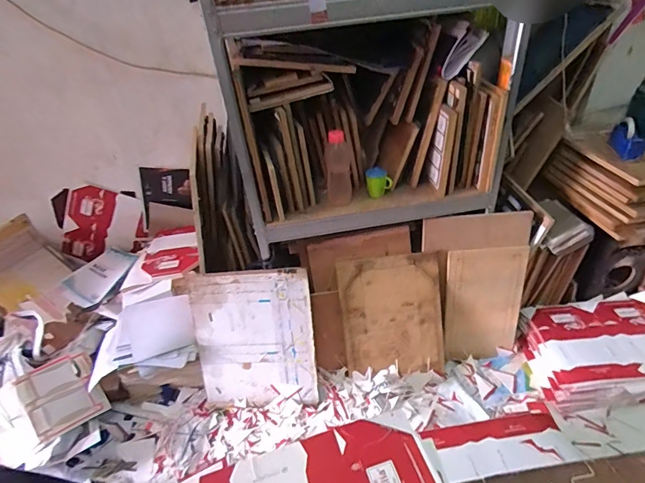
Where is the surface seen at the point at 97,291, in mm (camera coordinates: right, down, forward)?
(-1113, 247, 1937)

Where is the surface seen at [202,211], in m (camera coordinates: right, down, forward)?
(-0.483, -0.119, 1.580)

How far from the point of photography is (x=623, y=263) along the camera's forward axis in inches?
66.36

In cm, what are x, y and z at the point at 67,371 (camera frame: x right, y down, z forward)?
(-107.5, 54.9, 164.9)

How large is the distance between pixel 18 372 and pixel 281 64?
164.3 centimetres

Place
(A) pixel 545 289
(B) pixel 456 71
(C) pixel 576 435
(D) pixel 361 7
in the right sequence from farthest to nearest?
(A) pixel 545 289 > (C) pixel 576 435 > (B) pixel 456 71 > (D) pixel 361 7

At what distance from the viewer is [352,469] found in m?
0.67

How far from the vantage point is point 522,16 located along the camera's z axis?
1196 millimetres

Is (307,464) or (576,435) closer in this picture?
(307,464)

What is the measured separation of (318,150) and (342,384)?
95.0 cm

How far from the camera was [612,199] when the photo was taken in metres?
1.41

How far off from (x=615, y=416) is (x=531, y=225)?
80.1cm

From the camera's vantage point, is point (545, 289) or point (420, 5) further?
point (545, 289)

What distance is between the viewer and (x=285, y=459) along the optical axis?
696 mm

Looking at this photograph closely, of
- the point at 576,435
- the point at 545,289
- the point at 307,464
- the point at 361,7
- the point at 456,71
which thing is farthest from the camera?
the point at 545,289

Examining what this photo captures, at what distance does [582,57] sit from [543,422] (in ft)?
4.40

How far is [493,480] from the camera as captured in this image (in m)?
0.72

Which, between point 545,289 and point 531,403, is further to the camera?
point 545,289

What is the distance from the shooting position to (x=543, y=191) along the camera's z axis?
1.67 meters

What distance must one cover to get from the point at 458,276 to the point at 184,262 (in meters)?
1.23

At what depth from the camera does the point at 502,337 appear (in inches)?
66.33

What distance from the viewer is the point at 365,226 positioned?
147.9cm

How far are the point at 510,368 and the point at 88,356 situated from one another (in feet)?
6.00
